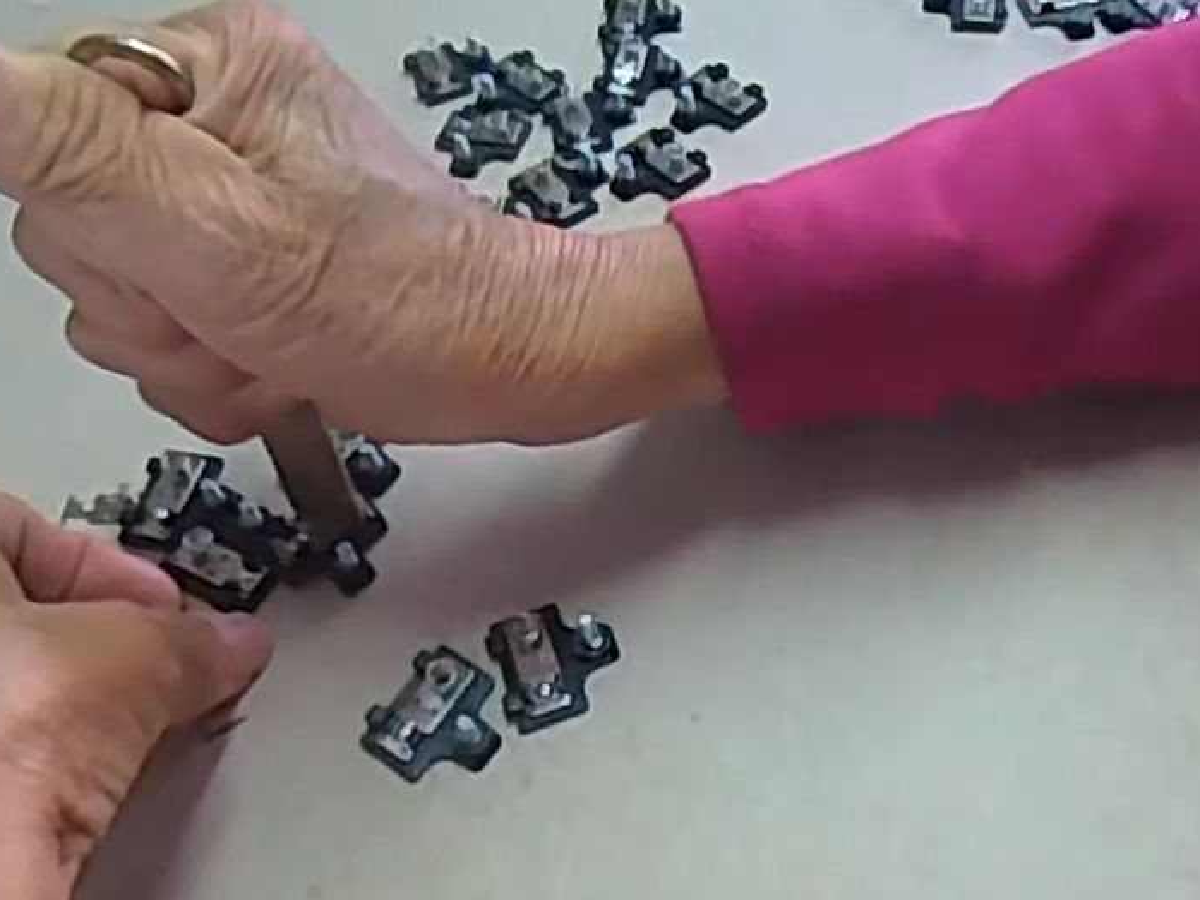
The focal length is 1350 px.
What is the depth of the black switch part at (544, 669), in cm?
26.9
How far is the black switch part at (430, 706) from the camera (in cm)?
26.2
